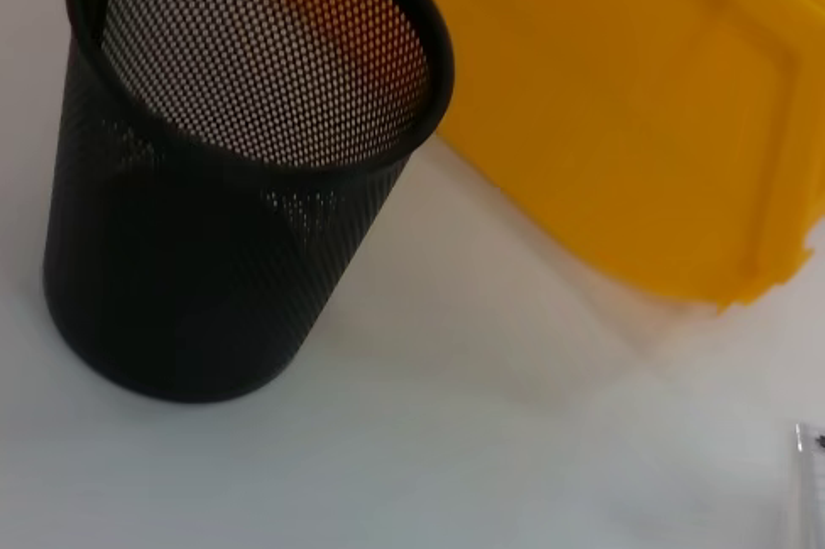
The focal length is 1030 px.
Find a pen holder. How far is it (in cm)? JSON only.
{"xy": [234, 191], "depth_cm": 20.4}
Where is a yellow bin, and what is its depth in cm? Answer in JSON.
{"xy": [639, 124], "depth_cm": 29.5}
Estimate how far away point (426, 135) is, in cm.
21.3
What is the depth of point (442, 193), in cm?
34.8
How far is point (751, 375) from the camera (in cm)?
34.6
